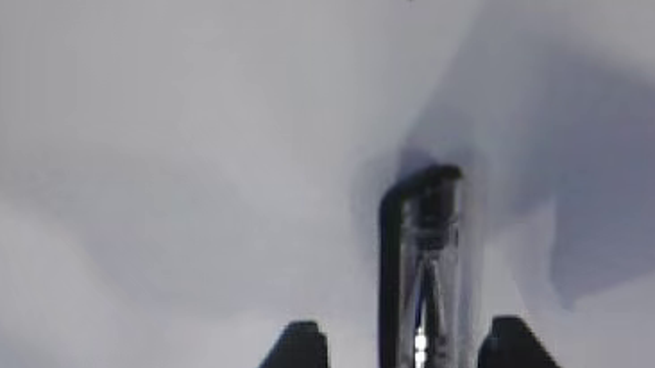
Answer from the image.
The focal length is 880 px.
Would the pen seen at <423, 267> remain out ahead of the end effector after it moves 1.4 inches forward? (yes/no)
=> no
